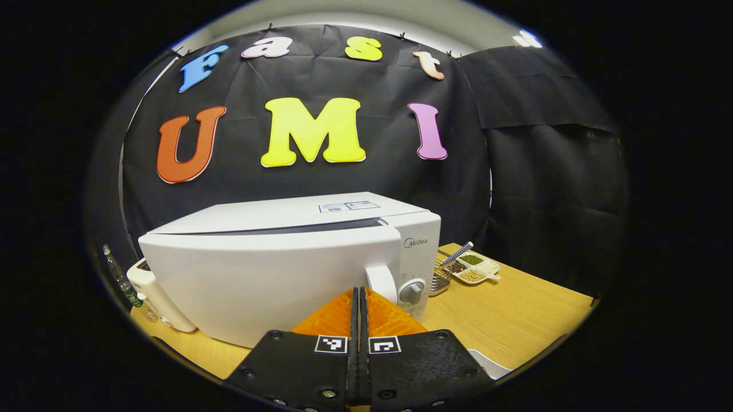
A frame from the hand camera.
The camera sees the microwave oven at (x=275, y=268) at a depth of five inches.
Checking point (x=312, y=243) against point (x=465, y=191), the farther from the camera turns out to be point (x=465, y=191).
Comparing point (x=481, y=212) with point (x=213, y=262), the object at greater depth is point (x=481, y=212).
